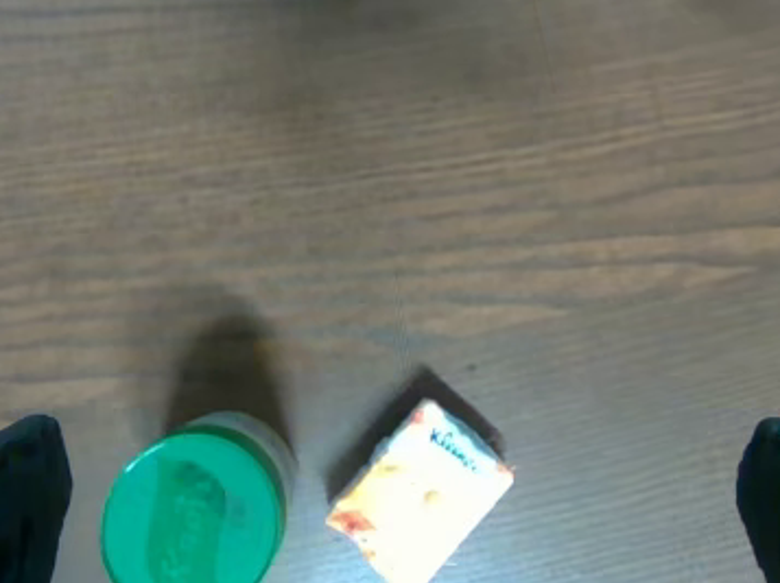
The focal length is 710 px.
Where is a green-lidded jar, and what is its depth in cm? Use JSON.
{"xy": [202, 492], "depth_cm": 25.8}
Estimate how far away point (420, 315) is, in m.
0.360
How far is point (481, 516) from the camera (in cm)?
31.7
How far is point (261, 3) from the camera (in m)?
0.385
